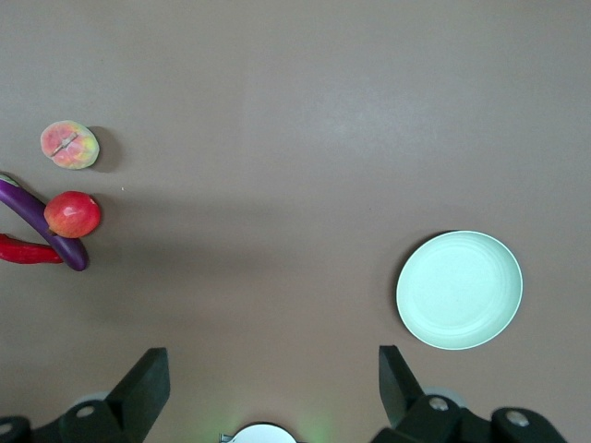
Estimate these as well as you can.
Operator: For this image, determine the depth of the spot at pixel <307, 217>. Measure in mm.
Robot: The camera is separated from the spot at pixel <307, 217> by 637 mm.
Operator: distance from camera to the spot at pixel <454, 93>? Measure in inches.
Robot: In camera coordinates, the spot at pixel <454, 93> has a depth of 23.3 in.
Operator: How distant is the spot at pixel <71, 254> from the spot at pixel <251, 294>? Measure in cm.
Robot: The spot at pixel <251, 294> and the spot at pixel <71, 254> sit about 32.2 cm from each other.
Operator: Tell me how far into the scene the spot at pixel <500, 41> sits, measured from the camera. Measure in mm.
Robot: The distance between the lens and the spot at pixel <500, 41> is 574 mm.
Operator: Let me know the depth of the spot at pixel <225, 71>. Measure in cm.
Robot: The depth of the spot at pixel <225, 71> is 59.3 cm.
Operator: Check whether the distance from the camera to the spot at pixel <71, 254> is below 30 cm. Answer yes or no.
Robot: No
